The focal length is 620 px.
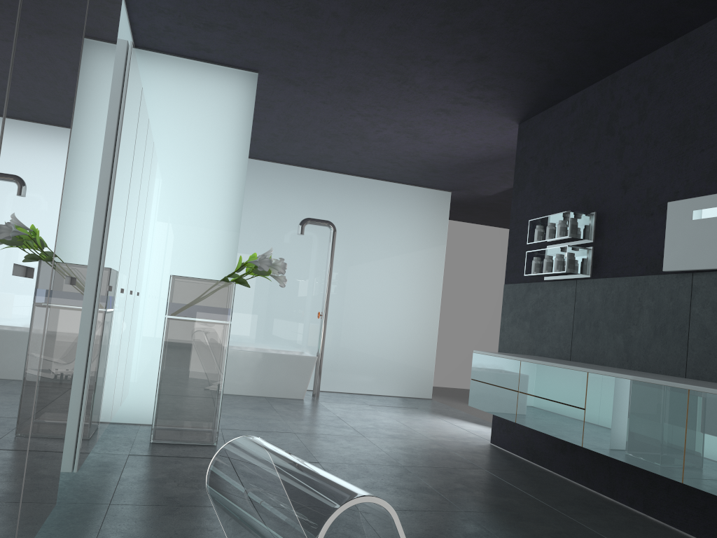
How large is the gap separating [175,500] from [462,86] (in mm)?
4800

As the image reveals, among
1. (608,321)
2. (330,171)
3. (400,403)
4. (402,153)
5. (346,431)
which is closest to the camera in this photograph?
(608,321)

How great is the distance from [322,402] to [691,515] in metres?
5.67

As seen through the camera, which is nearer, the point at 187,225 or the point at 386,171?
the point at 187,225

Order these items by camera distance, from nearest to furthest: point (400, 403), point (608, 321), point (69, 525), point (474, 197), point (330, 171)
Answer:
point (69, 525) < point (608, 321) < point (400, 403) < point (330, 171) < point (474, 197)

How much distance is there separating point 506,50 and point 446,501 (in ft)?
12.7

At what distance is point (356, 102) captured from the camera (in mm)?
7260

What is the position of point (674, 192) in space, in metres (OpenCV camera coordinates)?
(2.48, -0.71, 4.86)

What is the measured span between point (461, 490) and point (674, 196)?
9.36 ft

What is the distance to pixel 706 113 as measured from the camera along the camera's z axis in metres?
4.64

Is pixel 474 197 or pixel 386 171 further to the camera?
pixel 474 197

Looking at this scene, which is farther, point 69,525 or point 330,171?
point 330,171

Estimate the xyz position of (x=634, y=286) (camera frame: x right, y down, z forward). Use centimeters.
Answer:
(229, 4, 515)

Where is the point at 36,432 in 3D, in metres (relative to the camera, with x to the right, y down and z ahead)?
(-1.06, 0.49, 2.04)

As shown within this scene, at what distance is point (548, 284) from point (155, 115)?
4380mm

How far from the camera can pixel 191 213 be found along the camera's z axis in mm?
6398

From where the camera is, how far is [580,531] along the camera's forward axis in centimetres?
418

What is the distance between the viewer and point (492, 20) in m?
5.04

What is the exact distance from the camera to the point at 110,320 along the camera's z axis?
3713 millimetres

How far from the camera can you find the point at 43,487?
89.2 inches

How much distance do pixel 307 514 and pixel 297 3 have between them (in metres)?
4.67

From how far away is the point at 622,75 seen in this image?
223 inches

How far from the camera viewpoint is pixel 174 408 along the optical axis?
5534 mm
